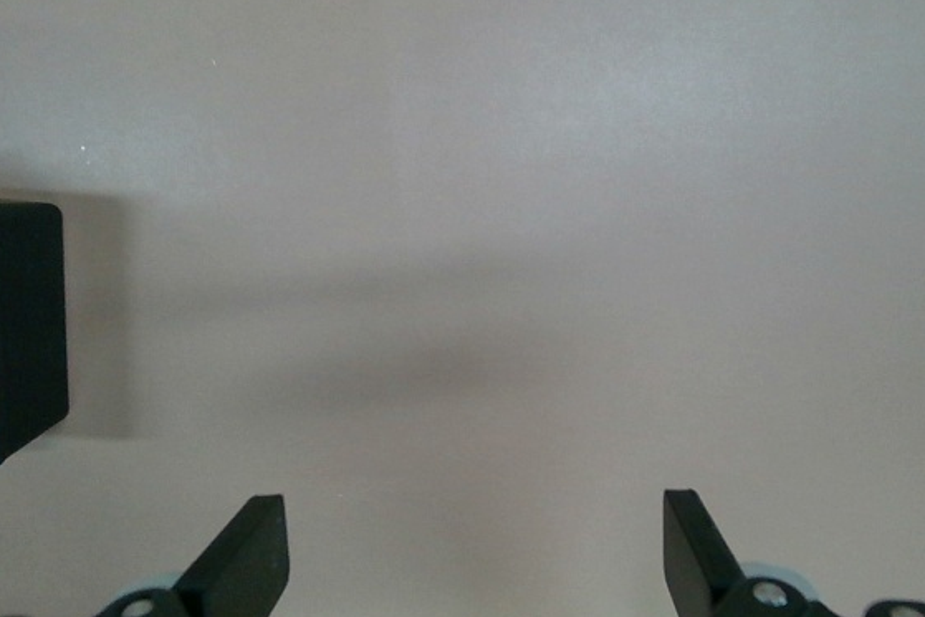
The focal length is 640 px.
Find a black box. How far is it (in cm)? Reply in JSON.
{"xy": [27, 391], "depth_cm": 58.4}
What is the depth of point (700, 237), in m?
0.61
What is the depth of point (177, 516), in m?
0.67
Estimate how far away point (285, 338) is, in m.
0.64
